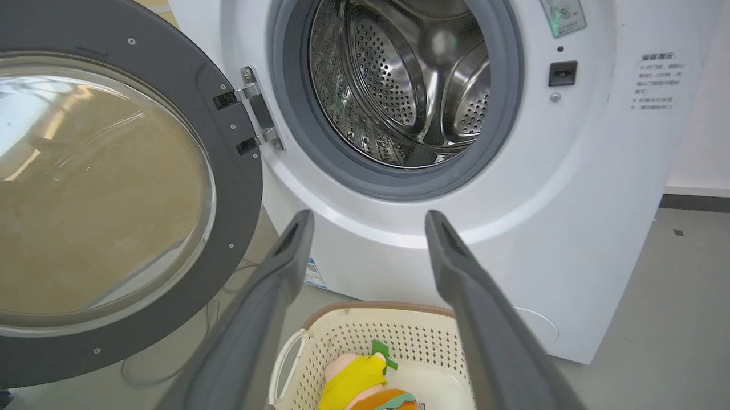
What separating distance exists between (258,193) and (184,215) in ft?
0.374

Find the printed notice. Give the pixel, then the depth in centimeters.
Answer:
(656, 80), 21.1 centimeters

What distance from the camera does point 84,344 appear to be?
0.331 metres

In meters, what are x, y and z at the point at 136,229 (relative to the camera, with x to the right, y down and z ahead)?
(-0.300, 0.035, 0.357)

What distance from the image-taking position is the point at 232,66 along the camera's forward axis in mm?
429

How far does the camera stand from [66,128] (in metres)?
0.282

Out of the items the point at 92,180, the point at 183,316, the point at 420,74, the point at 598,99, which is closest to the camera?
the point at 598,99

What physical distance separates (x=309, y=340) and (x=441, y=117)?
0.585 m

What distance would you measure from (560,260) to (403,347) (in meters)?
0.307

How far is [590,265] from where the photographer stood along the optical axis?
1.085 feet

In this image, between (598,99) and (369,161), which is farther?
(369,161)

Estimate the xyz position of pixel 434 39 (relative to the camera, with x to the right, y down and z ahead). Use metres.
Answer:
(0.156, -0.366, 0.616)

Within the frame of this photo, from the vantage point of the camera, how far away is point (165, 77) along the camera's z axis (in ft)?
1.110

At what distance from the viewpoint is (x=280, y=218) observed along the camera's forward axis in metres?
0.600

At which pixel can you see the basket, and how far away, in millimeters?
(422,347), 493 millimeters

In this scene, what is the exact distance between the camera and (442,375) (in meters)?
0.490

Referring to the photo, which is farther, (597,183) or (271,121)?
(271,121)

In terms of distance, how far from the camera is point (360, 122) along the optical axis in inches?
30.35

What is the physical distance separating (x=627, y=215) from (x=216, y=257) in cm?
53.5
